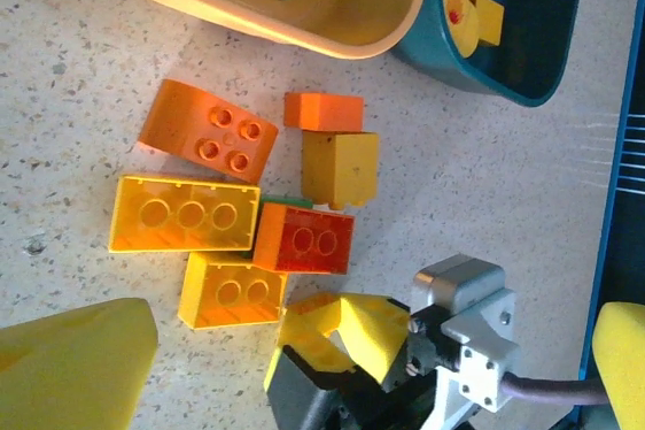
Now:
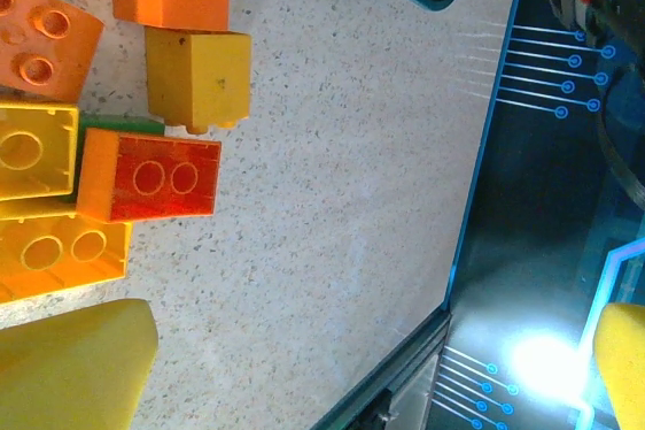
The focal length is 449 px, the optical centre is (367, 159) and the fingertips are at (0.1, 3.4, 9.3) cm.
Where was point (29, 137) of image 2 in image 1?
[229, 207]
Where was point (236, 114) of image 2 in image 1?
[366, 195]
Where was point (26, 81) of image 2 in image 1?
[233, 169]
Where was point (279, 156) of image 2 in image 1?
[398, 235]
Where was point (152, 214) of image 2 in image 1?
[303, 269]
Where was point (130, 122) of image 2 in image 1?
[289, 200]
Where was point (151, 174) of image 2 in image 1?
[304, 238]
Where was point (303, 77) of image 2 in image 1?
[419, 167]
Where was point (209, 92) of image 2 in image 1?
[347, 177]
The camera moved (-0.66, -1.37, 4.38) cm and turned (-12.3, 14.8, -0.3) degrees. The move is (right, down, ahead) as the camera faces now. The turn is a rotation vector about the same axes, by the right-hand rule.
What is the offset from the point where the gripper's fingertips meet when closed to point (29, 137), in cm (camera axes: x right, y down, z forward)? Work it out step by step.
Same point in image 1: (229, 207)
Lens distortion: too large to triangulate
Estimated depth ~ 14.5 cm
Right of the camera ~ -11.1 cm
Down from the camera ~ -0.7 cm
From the fingertips = (right, down, depth) - fingertips = (-11.1, -0.7, 14.5) - (0.1, 3.4, 9.3) = (-11.2, -4.1, 5.2) cm
Between the fingers? no
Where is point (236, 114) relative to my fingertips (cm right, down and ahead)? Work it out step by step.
Same point in image 1: (366, 195)
Lens distortion: small
With the camera's turn undone = (366, 195) rotated by (12.3, -14.8, 0.3) degrees = (247, 97)
Shift in y = 97 - 114 = -17 px
Pixels from centre = 97 - 159 = -62 px
Depth = (focal length * move down - pixels from centre * move ahead) / shift = (449 * (-1.37) - (-62) * 4.38) / (-17) = (-615.13 - (-271.56)) / (-17) = -343.57 / (-17) = 20.2 cm
Right of the camera = (x - centre x) * depth / focal length = (236 - 367) * 20.2 / 449 = -5.9 cm
Down from the camera = (y - centre y) * depth / focal length = (114 - 159) * 20.2 / 449 = -2.0 cm
From the fingertips = (right, down, depth) - fingertips = (-5.9, -2.0, 20.2) - (0.1, 3.4, 9.3) = (-6.0, -5.4, 10.9) cm
Between the fingers? no
